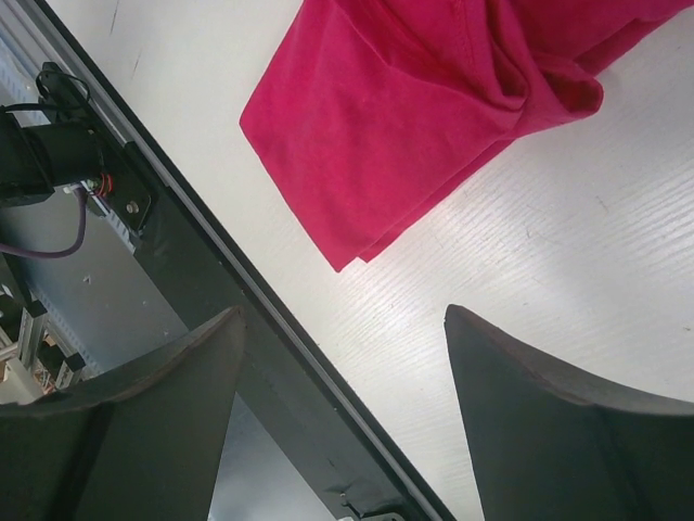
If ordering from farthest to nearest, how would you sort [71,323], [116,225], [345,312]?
[71,323] > [116,225] > [345,312]

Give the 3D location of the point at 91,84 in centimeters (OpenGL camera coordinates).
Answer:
(-27.3, 18.9, -44.8)

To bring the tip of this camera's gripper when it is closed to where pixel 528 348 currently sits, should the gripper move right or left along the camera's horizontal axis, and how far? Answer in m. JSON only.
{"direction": "right", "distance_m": 0.046}

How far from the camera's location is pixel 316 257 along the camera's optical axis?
0.368 m

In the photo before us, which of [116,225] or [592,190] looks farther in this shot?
[116,225]

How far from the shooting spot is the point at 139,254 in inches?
20.19

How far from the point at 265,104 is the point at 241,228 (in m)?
0.132

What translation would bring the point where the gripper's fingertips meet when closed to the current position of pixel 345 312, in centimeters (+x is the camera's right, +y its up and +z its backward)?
(-0.1, -2.6, -22.6)

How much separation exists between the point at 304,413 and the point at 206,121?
1.012ft

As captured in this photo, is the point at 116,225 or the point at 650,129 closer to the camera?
the point at 650,129

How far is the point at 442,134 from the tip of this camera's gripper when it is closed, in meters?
0.146

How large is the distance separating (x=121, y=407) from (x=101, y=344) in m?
0.727

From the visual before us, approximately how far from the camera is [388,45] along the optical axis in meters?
0.227

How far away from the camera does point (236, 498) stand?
62.8cm

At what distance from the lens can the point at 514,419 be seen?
0.091m

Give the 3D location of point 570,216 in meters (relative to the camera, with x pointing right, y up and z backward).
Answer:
(0.131, 0.027, -0.249)

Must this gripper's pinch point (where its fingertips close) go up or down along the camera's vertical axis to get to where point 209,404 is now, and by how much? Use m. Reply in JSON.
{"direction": "down", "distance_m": 0.020}

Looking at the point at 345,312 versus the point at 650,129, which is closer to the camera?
the point at 650,129

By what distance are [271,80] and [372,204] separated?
11.5cm

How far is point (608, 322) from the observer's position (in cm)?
26.1

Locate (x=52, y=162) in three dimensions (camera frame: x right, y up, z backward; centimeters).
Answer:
(-29.6, 10.0, -42.2)

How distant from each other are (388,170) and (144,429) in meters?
0.225

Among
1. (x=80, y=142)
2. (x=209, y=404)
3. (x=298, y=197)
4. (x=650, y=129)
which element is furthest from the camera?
(x=80, y=142)

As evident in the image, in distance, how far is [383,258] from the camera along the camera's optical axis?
33.1 cm

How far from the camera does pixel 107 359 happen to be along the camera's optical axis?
0.700 metres

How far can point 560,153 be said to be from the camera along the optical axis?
0.785ft

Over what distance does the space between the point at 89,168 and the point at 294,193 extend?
0.284 m
